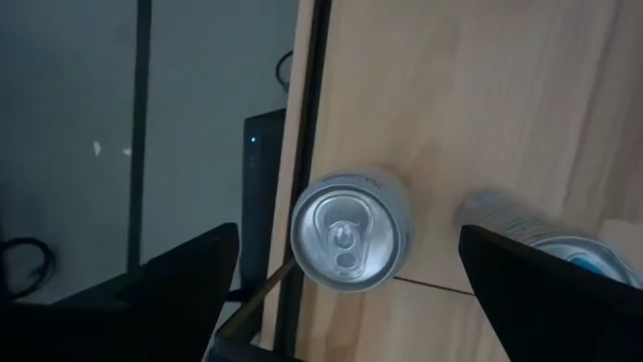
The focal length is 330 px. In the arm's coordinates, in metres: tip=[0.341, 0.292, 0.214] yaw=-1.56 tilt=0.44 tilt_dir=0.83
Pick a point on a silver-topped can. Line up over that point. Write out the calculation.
Silver-topped can: at (351, 233)
Going straight down, the gripper lands at: (379, 218)
Offset right in the picture: about -0.014 m
Offset up in the picture: about -0.008 m
Picture right, in the arm's axes = (cos(yaw), sin(yaw)) = (cos(-1.56), sin(-1.56)) = (0.011, -1.000)
Picture up, in the arm's axes = (-sin(yaw), cos(yaw)) = (1.000, 0.011)
Move = offset right * picture right + offset up * picture up = -0.014 * (0.011, -1.000) + (-0.008) * (1.000, 0.011) = (-0.008, 0.014) m
Target = tip + move = (0.341, 0.292) + (-0.008, 0.014) = (0.333, 0.306) m
Length of the move = sqrt((-0.008)^2 + 0.014^2) = 0.016 m
Lined up to begin with (within 0.02 m)? 0.016 < 0.02, so yes
